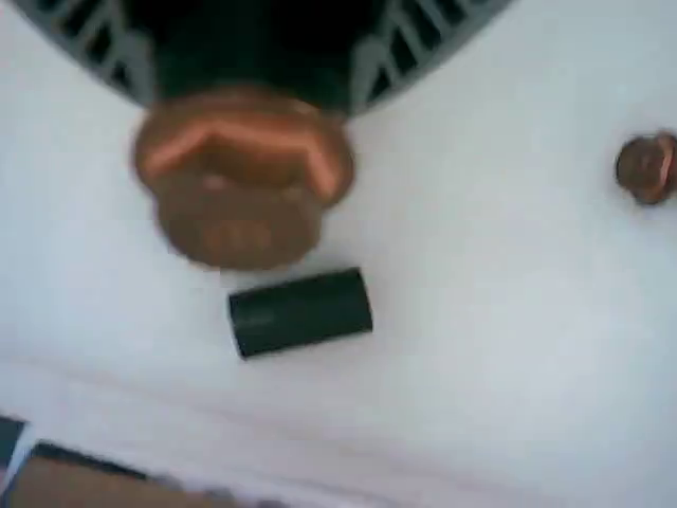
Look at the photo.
> Estimate the camera's range to the point at (x=586, y=479).
a) 32.1 in
b) 8.8 in
c) 61.5 in
d) 16.8 in
b
